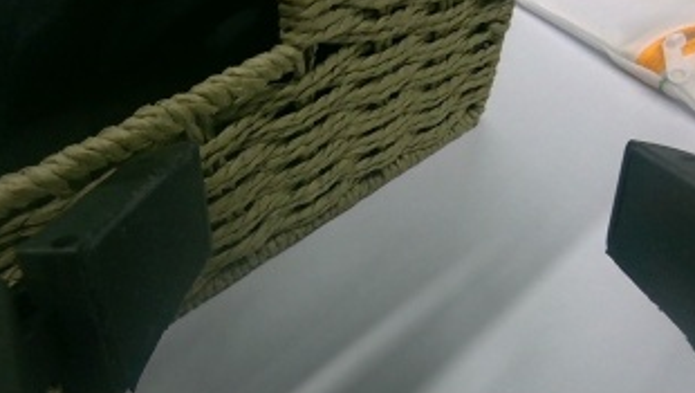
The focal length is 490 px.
is the camera less than 7 centimetres away from the spot at [579, 295]
True or false?
False
What's the depth of the spot at [288, 225] in this frame? Reply in plain English.
It's about 14.5 centimetres away.
Checking: how far is the spot at [568, 290] from my camera right now? Reply in plain English.
14.2 centimetres.
Of the spot at [680, 234] and the spot at [418, 385], which one is farther from the camera? Reply in plain English.
Probably the spot at [418, 385].
Could you tell me how far apart the spot at [288, 225] and the spot at [680, 234] really are? Reply in plain English.
Close to 10.0 centimetres.
For the log: distance between the spot at [568, 290] and the spot at [285, 225]? Reply in plain English.
Close to 8.7 centimetres.
